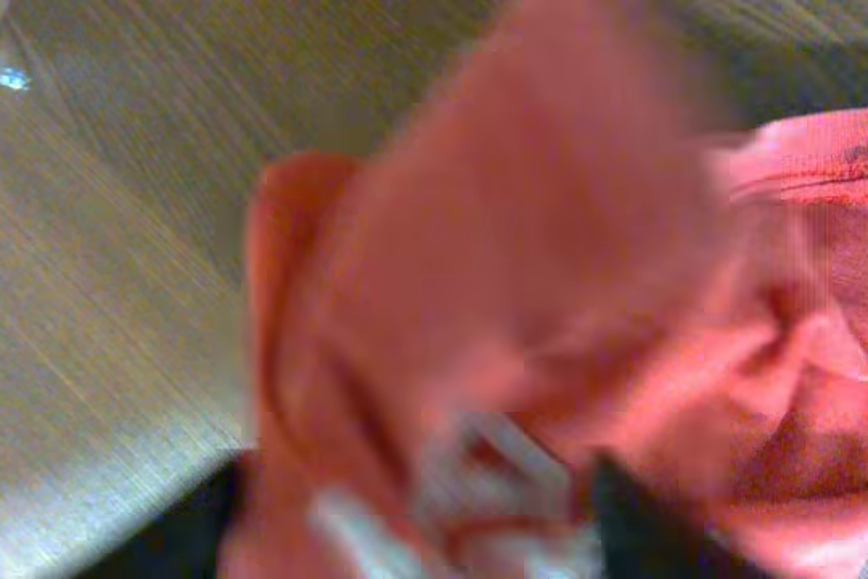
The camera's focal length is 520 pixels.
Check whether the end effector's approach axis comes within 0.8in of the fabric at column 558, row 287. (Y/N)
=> N
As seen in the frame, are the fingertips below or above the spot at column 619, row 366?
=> below
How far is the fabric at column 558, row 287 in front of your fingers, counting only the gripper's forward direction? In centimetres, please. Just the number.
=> 9.0
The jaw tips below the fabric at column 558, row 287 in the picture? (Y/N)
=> Y
